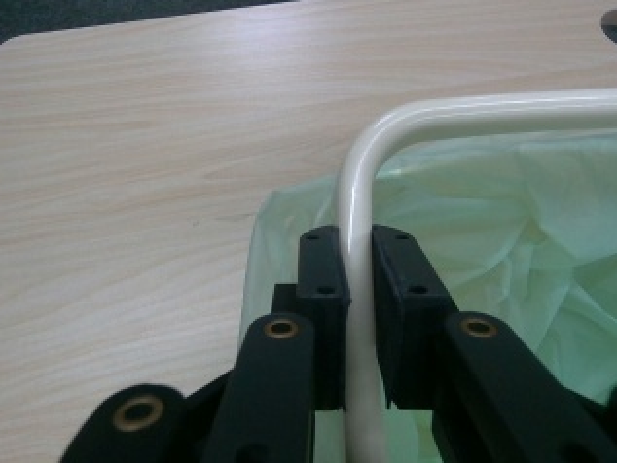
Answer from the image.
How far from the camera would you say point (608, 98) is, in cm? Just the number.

11.6

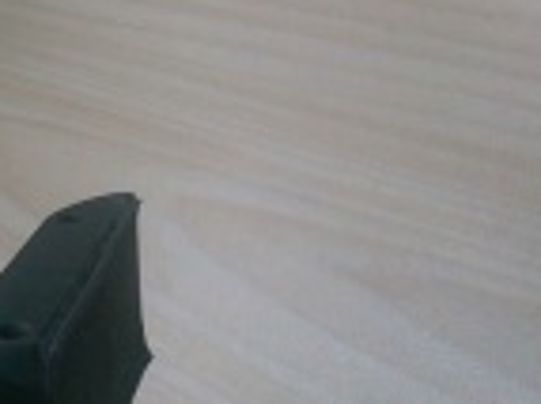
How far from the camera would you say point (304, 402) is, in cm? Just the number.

17.0

